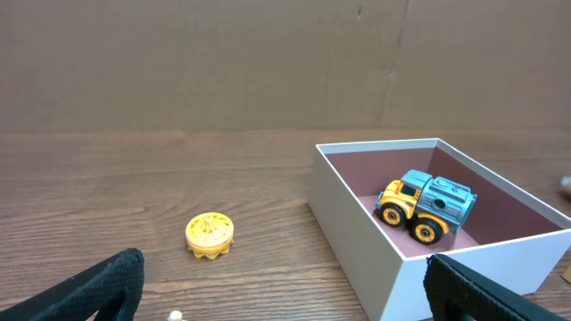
Prompt: how wide would u say the yellow round toy is
Measure in cm.
Response: 4.9 centimeters

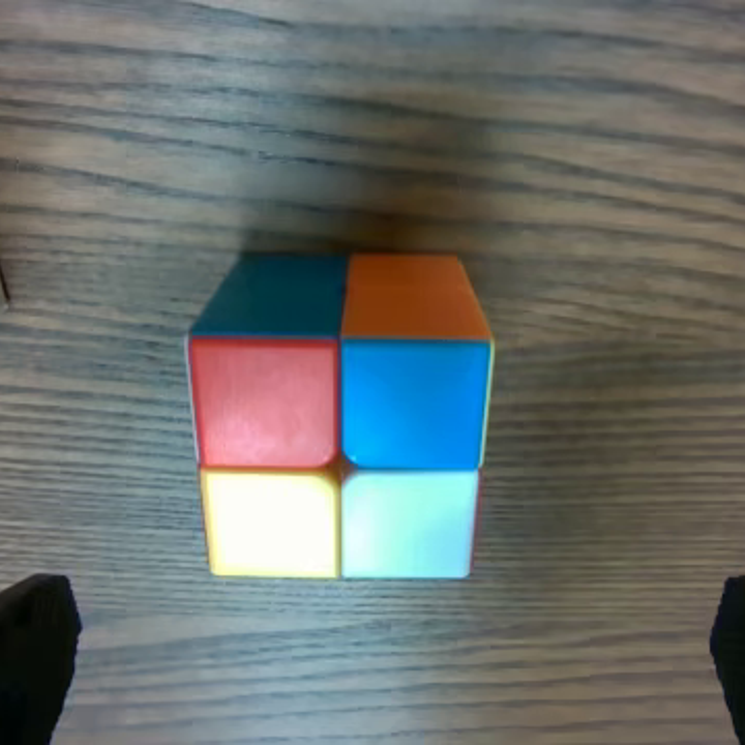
Prompt: how wide would u say the cube at pixel [406, 508] is
Measure in cm.
Response: 2.4 centimeters

